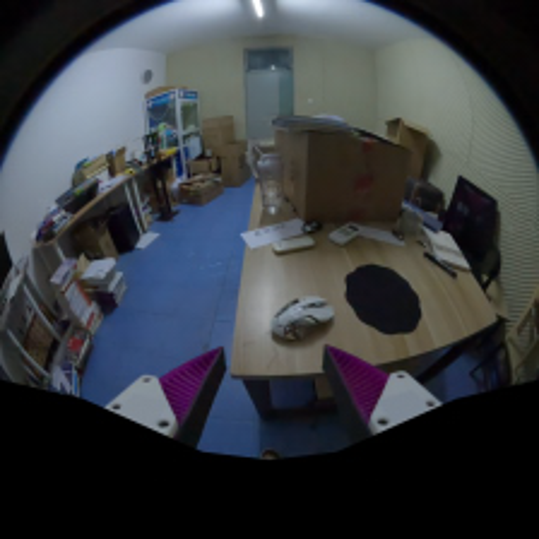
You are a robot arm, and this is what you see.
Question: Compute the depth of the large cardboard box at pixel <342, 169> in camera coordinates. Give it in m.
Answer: 0.573 meters.

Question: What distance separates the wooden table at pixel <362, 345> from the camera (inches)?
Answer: Maybe 13.8 inches.

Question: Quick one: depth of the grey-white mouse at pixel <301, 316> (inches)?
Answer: Roughly 14.4 inches from the viewpoint.

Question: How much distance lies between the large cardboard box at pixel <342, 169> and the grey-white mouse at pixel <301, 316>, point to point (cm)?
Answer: ~47.4 centimeters

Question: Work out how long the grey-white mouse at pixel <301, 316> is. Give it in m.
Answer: Probably 0.120 meters.

